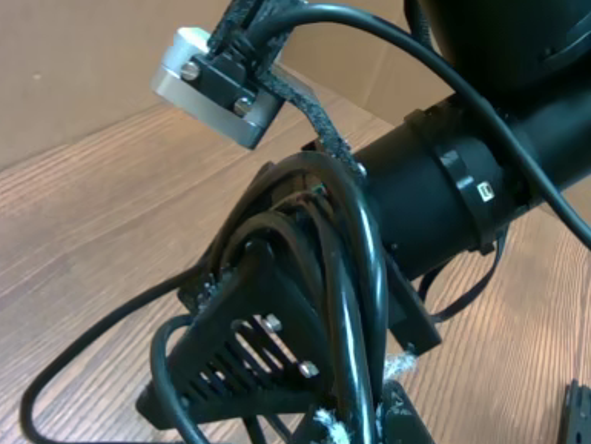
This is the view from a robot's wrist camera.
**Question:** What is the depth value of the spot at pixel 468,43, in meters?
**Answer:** About 0.155 meters

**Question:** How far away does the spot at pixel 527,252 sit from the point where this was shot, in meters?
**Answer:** About 0.811 meters

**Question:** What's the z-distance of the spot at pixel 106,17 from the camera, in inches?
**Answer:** About 26.4 inches

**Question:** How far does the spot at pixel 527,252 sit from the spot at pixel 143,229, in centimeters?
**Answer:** About 60.6 centimeters

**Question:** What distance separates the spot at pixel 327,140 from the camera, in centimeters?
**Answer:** About 17.5 centimeters

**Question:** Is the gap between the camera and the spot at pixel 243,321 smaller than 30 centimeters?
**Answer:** Yes

